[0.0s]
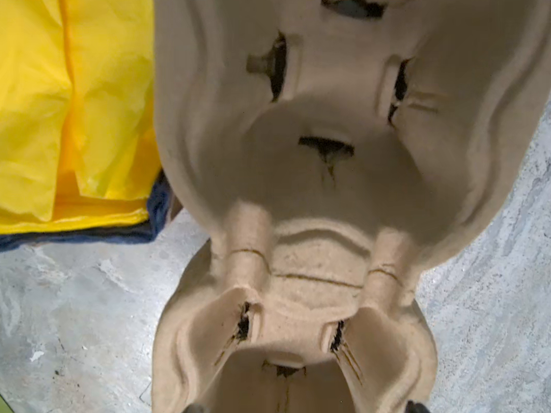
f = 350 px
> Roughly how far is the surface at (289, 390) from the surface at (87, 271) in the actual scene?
12.9 cm
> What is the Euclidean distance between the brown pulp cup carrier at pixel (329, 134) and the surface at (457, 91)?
4.6 cm
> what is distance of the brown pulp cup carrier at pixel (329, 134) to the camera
13.3 cm
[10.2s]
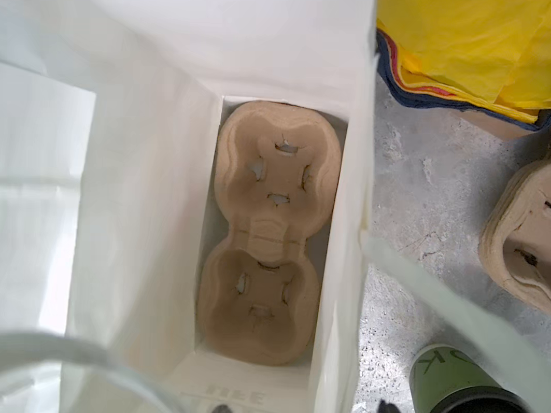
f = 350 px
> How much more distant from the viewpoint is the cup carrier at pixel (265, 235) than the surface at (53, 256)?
10.8 cm
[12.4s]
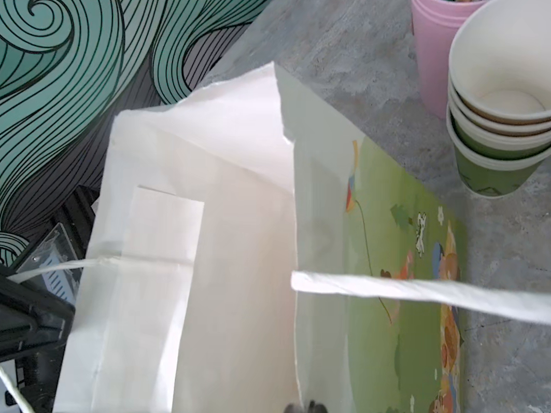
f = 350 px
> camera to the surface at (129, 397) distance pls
18.3 cm
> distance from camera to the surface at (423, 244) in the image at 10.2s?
33.0 cm
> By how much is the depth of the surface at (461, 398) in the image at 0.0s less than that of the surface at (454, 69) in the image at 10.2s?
5.5 cm
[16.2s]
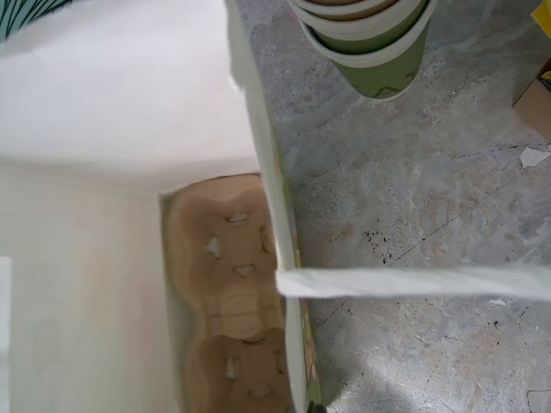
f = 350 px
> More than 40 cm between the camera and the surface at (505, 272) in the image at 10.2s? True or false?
false
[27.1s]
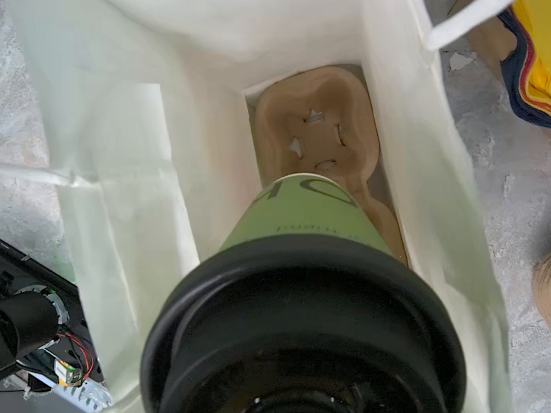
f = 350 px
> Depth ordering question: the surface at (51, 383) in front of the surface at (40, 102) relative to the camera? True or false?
false
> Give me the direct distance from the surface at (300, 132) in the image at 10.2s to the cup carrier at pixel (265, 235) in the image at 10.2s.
7.4 cm
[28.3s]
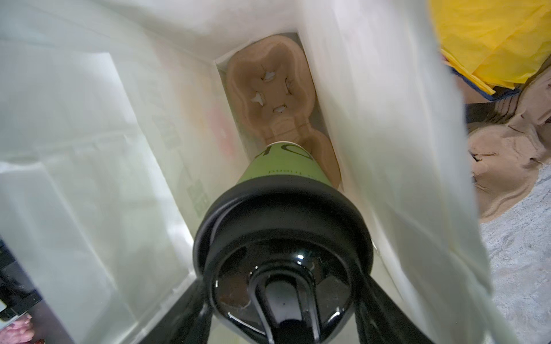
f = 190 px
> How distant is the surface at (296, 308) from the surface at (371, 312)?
2.9 cm
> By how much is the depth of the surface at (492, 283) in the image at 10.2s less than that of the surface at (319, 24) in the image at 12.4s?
19.0 cm
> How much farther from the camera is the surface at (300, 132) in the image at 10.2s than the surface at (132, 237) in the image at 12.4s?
6.1 cm
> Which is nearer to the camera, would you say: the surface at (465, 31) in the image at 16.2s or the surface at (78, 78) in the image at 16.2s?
the surface at (78, 78) in the image at 16.2s
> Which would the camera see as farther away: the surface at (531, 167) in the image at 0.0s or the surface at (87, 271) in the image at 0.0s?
the surface at (87, 271) in the image at 0.0s
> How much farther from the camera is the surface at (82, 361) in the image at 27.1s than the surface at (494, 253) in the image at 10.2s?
15.9 cm
